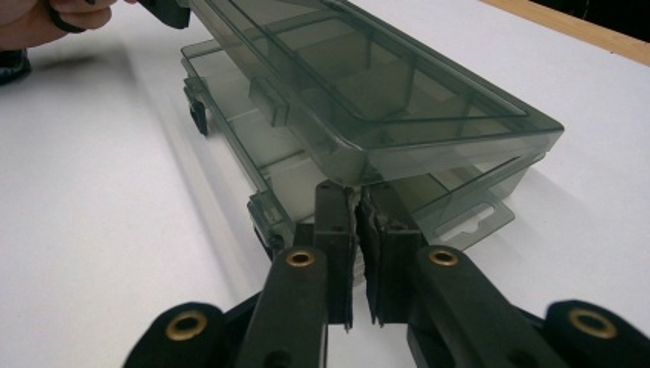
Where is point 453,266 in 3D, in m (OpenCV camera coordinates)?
(0.026, 0.017, 0.067)

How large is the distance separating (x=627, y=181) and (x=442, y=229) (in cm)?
15.2

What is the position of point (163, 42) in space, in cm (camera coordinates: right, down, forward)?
(-16.2, -14.3, 33.3)

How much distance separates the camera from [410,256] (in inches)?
2.95

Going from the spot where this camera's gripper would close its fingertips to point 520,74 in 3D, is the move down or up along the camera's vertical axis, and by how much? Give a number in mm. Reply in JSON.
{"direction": "up", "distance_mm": 97}

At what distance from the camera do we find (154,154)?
220mm

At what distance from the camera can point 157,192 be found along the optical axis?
0.645 ft

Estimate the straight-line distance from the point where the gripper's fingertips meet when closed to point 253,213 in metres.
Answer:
0.046

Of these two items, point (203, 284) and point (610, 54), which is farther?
point (610, 54)

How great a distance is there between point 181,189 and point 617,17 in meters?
1.933

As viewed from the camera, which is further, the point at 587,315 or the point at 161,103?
the point at 161,103

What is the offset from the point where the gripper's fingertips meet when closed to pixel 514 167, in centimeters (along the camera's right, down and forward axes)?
(7.5, -1.4, 3.4)

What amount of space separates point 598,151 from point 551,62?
0.375ft

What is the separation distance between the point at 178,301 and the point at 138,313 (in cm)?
1.7

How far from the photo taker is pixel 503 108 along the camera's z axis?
0.173m

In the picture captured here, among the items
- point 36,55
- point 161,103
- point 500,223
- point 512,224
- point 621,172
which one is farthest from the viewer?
point 36,55

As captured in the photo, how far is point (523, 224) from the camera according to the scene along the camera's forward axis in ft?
0.574

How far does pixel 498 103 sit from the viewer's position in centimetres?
17.5

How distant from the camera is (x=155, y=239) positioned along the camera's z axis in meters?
0.174

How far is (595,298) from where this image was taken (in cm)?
14.8

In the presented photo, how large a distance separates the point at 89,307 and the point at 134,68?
0.227 meters

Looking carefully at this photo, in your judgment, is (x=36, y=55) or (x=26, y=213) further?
(x=36, y=55)

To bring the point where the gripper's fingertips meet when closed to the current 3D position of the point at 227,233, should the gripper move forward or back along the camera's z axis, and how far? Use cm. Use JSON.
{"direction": "forward", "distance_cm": 6.4}

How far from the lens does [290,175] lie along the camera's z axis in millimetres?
197

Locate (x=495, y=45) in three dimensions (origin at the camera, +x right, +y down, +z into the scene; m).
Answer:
(0.160, -0.129, 0.308)

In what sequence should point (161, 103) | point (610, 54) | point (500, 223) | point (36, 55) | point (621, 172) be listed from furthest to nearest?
point (36, 55) > point (610, 54) > point (161, 103) > point (621, 172) > point (500, 223)

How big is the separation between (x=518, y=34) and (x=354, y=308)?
0.321m
